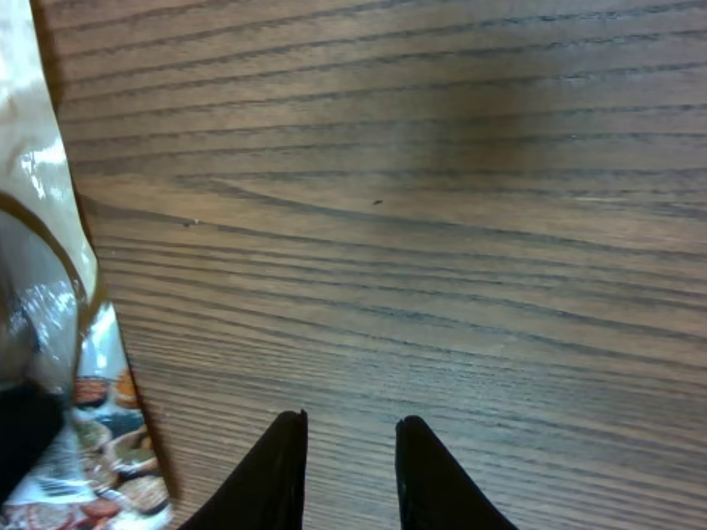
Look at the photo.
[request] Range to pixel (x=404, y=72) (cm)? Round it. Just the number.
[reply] 13
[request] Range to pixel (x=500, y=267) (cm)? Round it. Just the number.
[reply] 14
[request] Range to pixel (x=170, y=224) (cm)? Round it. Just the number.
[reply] 16
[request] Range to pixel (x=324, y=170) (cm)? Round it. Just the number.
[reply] 15
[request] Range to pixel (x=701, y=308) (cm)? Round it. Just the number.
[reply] 13
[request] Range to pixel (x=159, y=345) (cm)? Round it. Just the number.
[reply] 18
